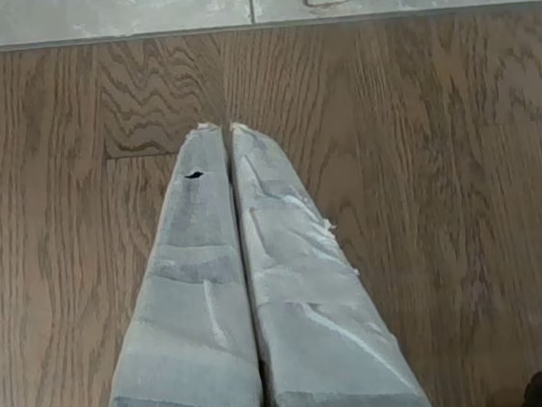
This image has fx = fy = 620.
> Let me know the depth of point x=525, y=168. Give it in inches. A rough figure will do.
27 in.
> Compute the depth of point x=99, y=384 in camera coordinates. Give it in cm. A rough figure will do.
59 cm.
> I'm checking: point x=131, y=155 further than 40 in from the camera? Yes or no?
No.
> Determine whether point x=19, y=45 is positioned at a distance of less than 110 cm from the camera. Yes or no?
Yes.
